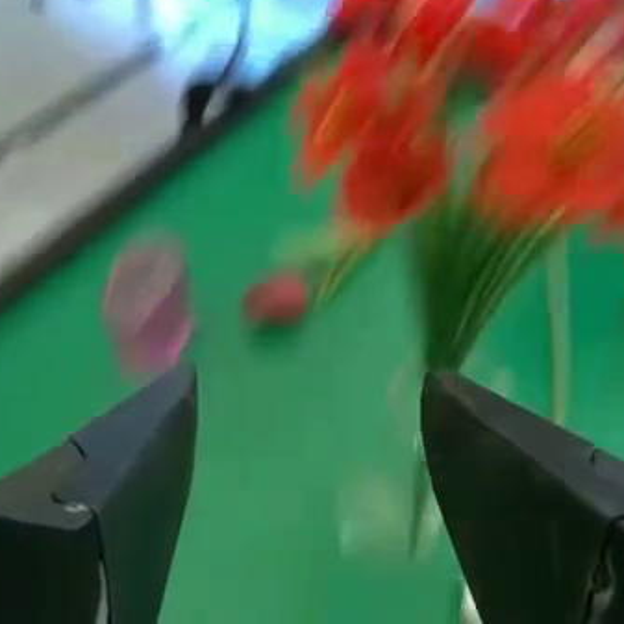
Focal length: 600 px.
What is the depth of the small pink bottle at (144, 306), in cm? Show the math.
Physical size ≈ 5.5 cm
Edges: (104, 312), (188, 301)
Apparent size = √((188 − 104)² + (312 − 301)²) = 85 px
Distance = focal length × physical size / apparent size = 600 × 5.5 / 85 = 38.8 cm
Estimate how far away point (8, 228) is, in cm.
176.0
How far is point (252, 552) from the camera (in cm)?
33.4
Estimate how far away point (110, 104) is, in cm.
213.3
